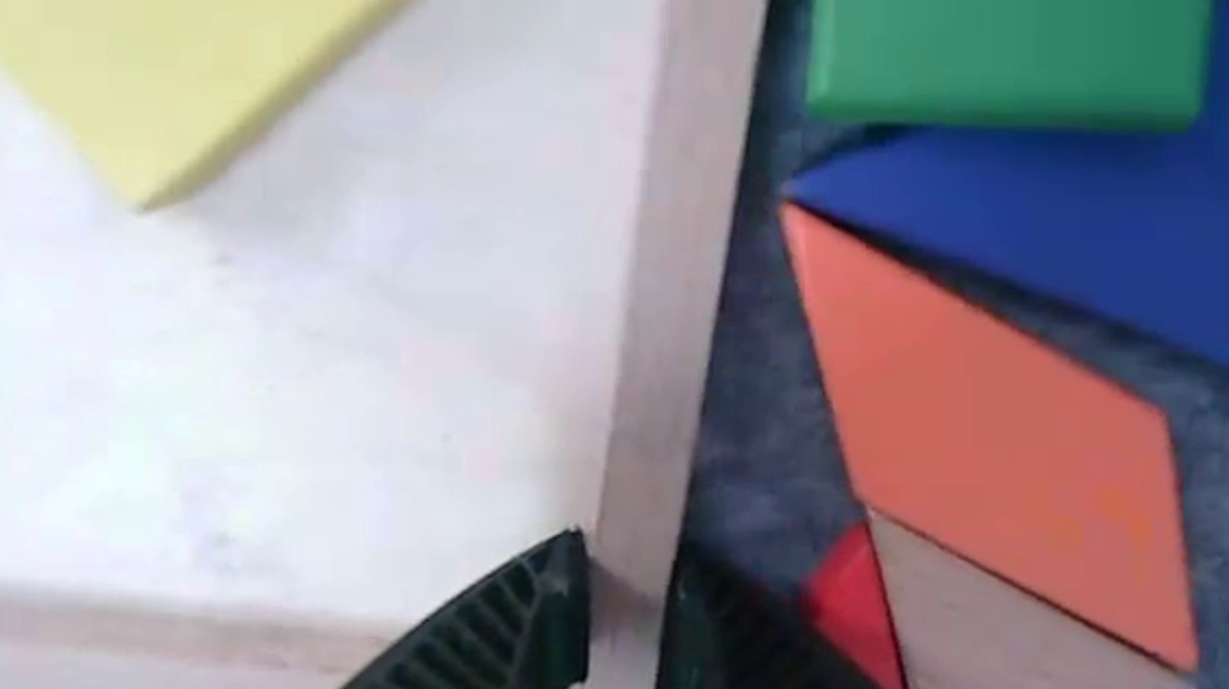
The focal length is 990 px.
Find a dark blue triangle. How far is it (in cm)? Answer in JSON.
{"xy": [1167, 233], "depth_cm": 11.2}
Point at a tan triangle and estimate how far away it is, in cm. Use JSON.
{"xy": [1001, 664], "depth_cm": 12.9}
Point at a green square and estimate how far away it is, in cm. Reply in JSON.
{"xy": [982, 9], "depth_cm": 10.3}
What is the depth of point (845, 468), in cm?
12.6
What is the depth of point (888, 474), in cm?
12.2
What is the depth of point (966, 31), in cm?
10.4
